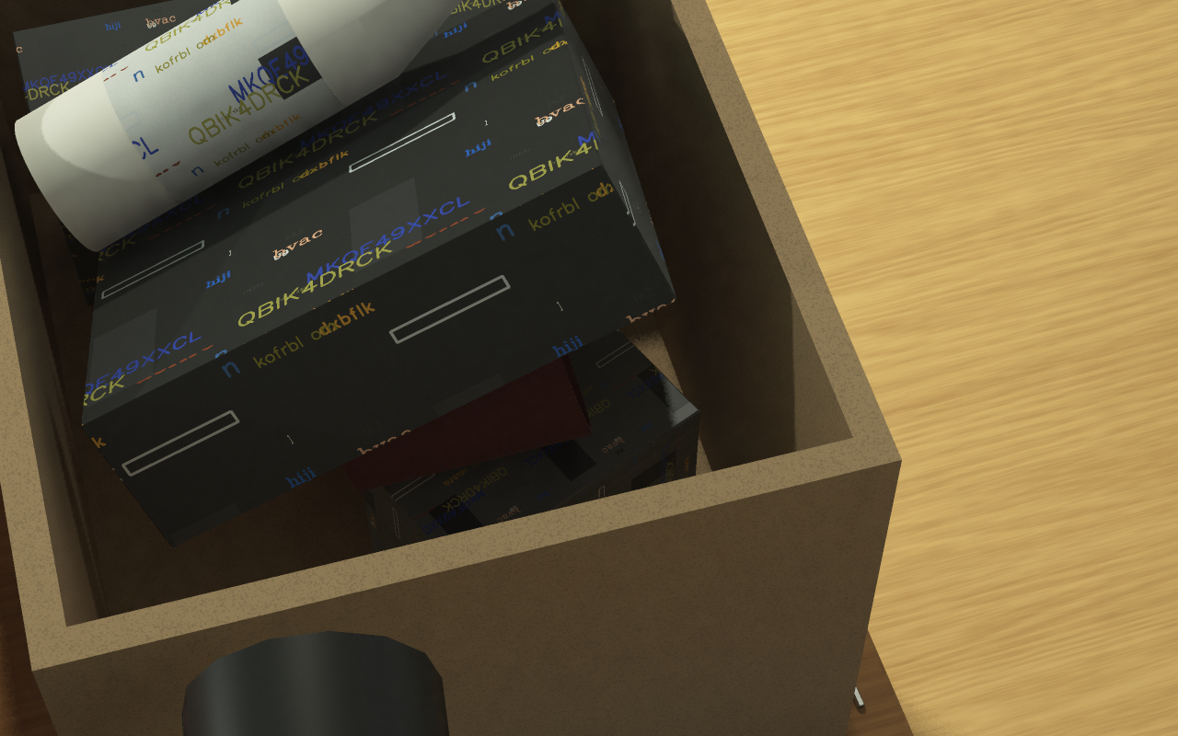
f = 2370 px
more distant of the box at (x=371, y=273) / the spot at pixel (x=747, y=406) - The spot at pixel (x=747, y=406).
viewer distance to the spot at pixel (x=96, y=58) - 0.978 m.
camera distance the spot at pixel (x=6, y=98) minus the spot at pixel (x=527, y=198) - 0.280 m.
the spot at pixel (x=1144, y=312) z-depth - 2.136 m.
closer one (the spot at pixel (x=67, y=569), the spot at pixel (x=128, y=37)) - The spot at pixel (x=67, y=569).
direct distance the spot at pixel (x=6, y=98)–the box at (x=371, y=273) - 0.345 m.
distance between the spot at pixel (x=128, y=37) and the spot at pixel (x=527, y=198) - 0.243 m.
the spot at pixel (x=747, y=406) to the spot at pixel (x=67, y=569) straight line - 0.286 m.
